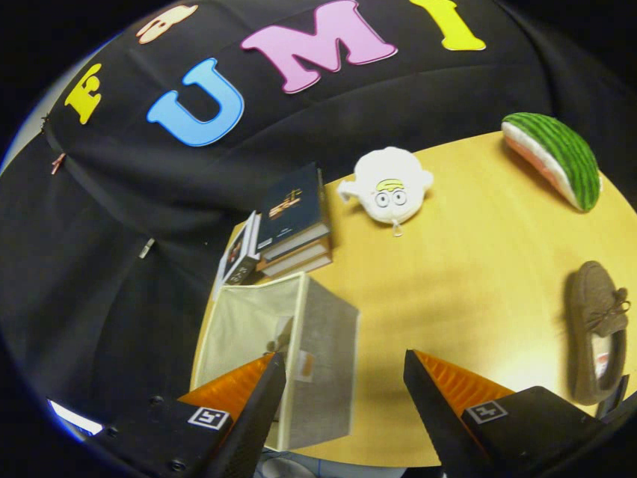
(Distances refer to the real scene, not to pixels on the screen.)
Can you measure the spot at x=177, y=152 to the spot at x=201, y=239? About 474 mm
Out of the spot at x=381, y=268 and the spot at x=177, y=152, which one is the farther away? The spot at x=177, y=152
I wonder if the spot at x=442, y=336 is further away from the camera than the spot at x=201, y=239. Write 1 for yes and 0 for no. 0
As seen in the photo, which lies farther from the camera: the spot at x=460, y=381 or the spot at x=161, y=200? The spot at x=161, y=200
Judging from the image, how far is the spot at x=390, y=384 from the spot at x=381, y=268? About 246 mm
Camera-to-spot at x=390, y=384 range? About 301 mm
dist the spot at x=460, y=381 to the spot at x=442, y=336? About 268 mm
